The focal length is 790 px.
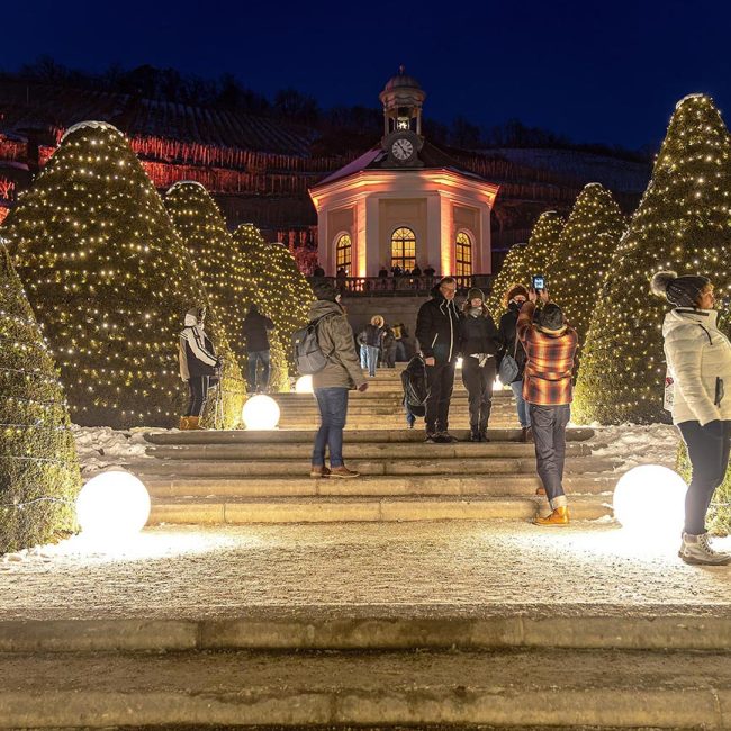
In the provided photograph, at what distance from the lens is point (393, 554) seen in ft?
18.1

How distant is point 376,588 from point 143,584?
4.64ft

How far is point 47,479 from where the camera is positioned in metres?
5.96

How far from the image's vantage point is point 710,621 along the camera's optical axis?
379cm

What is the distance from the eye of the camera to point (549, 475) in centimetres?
659

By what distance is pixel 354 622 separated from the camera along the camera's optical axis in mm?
3840

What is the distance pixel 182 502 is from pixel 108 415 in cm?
318

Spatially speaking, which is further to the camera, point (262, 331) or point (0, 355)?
point (262, 331)

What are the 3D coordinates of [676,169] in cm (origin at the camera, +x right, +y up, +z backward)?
(450, 284, -1140)

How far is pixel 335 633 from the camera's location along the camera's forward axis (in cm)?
382

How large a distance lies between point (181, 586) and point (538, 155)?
62445 millimetres

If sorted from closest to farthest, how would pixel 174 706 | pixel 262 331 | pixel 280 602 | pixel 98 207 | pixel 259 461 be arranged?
pixel 174 706
pixel 280 602
pixel 259 461
pixel 98 207
pixel 262 331

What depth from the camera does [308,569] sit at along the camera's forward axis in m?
5.06

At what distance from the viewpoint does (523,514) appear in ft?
23.3

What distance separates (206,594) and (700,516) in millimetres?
3107

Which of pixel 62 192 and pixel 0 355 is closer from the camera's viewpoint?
pixel 0 355

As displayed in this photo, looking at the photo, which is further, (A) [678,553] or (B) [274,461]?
(B) [274,461]

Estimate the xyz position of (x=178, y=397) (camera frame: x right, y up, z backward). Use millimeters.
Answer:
(-2451, -420, -10320)

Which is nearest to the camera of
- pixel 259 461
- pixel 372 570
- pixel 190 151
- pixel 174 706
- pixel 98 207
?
pixel 174 706

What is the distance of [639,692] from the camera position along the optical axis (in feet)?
10.7

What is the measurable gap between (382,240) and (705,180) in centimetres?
2536

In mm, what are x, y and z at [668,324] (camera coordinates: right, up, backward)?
(1998, 271, -5199)

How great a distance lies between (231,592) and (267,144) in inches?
2094
